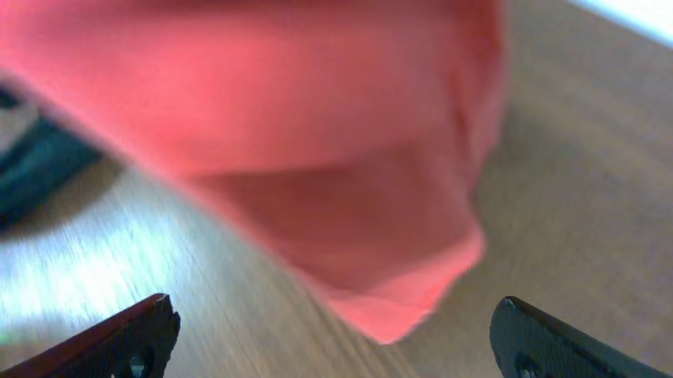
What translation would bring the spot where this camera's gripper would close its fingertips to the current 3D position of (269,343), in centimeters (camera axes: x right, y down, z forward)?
(-5.4, 9.9, 19.6)

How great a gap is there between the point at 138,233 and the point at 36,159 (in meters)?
0.146

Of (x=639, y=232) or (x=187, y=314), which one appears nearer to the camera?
(x=639, y=232)

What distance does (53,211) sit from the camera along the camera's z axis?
0.405 m

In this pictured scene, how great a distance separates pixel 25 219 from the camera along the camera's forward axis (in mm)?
408

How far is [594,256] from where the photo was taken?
0.265m

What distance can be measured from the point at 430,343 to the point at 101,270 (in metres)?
0.335

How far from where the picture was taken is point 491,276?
27.5cm

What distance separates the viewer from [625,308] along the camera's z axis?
0.248 meters

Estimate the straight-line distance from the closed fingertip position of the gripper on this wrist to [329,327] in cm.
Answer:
20.8

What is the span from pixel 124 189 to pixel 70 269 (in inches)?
3.94

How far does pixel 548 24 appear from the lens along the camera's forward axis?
0.359m

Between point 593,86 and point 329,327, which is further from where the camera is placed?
point 593,86

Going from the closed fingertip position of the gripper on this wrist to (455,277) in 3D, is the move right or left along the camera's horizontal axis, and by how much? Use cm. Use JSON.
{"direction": "right", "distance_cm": 10.1}

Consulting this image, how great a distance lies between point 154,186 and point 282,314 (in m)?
0.214

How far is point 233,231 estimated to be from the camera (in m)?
0.341

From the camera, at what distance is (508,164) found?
0.309m

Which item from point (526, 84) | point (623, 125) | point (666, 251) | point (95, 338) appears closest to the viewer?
point (95, 338)

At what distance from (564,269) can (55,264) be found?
501 millimetres

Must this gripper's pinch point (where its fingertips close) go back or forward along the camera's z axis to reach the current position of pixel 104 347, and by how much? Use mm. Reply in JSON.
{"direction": "back", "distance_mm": 29}

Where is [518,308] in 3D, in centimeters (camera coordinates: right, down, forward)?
(4.6, 3.0, 8.3)

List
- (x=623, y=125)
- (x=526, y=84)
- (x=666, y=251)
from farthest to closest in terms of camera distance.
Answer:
1. (x=526, y=84)
2. (x=623, y=125)
3. (x=666, y=251)

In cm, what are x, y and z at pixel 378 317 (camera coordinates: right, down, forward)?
(3.7, 10.7, 28.0)

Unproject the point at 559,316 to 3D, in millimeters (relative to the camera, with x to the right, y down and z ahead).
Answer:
(170, 97, 254)

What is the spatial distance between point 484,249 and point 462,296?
0.044 m

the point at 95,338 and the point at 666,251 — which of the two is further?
the point at 666,251

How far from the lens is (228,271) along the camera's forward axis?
325 millimetres
